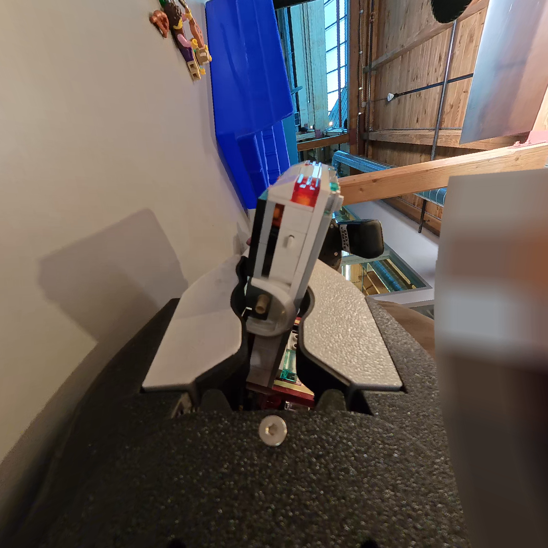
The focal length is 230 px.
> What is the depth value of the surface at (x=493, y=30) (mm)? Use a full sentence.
Along the camera's viewing axis, the surface at (x=493, y=30) is 1450 millimetres out.
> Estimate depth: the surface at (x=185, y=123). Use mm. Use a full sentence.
The surface at (x=185, y=123) lies at roughly 199 millimetres from the camera.
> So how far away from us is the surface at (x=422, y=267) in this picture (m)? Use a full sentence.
The surface at (x=422, y=267) appears at a camera distance of 2.86 metres.
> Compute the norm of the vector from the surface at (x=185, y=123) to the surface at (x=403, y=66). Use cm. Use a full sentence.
The Euclidean distance from the surface at (x=185, y=123) to the surface at (x=403, y=66) measures 566 centimetres.
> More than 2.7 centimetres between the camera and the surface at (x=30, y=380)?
Yes
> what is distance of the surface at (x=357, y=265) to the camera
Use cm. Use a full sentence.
The camera sees the surface at (x=357, y=265) at a depth of 419 centimetres.
